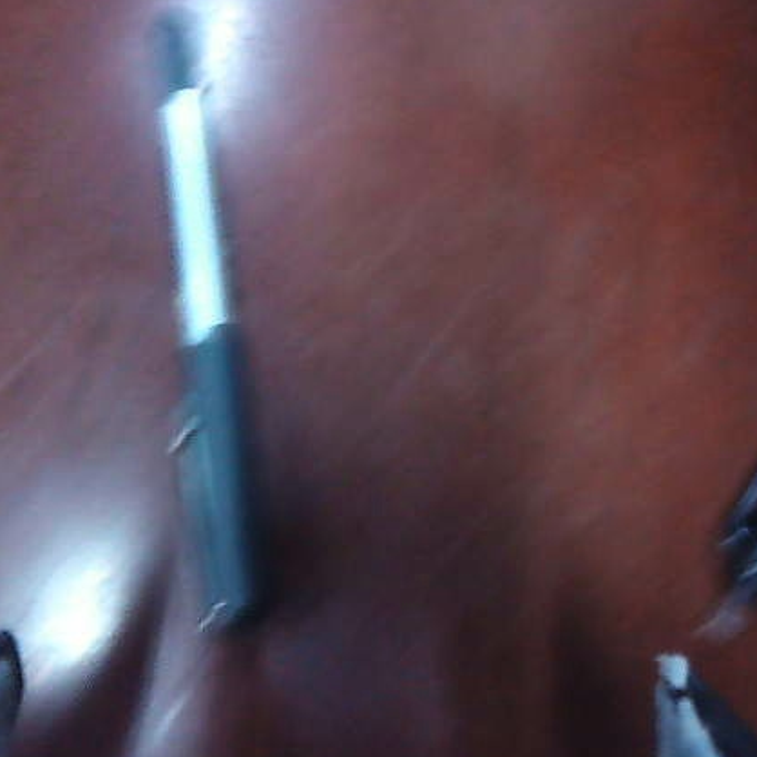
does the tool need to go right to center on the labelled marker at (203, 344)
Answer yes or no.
no
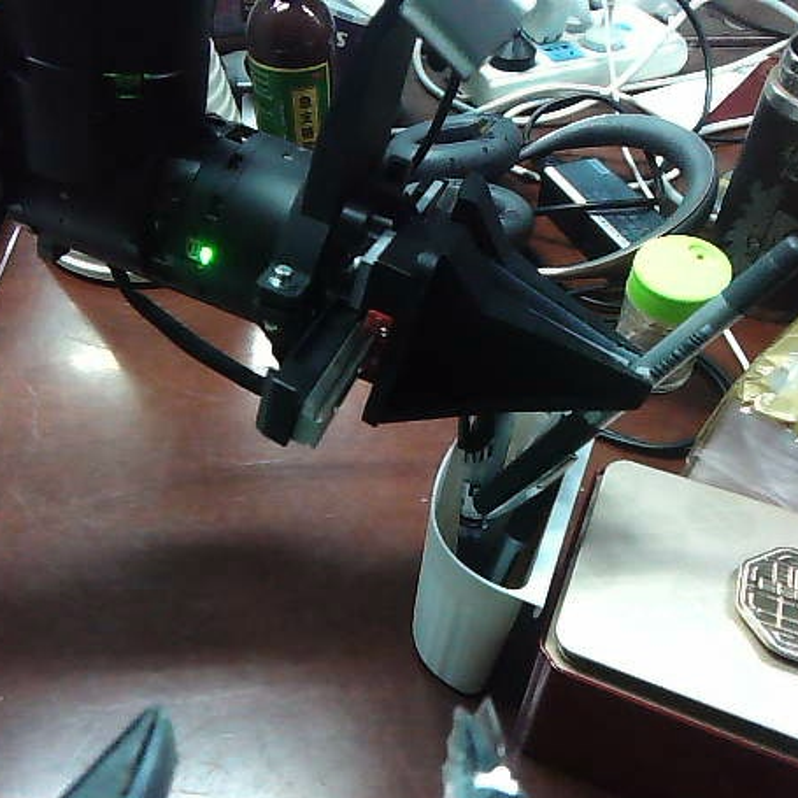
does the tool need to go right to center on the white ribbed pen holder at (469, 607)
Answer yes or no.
yes
